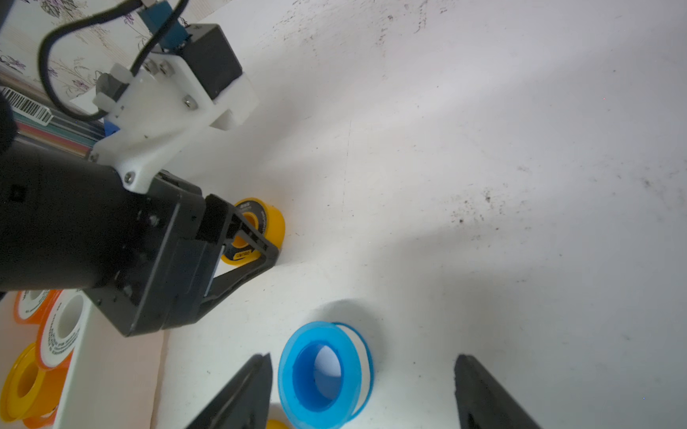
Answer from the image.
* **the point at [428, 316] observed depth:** 160 millimetres
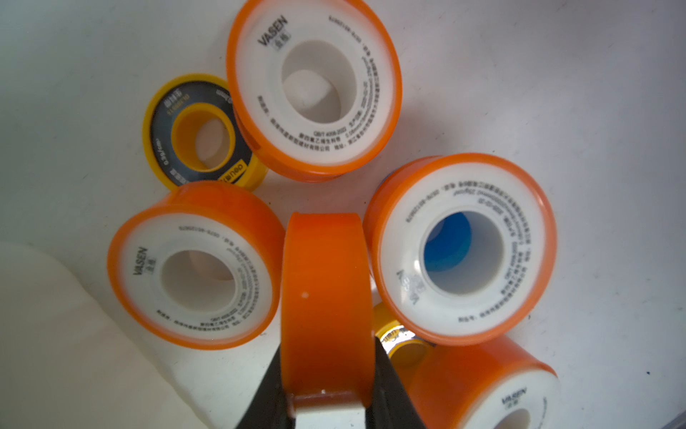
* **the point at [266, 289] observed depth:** 104 millimetres
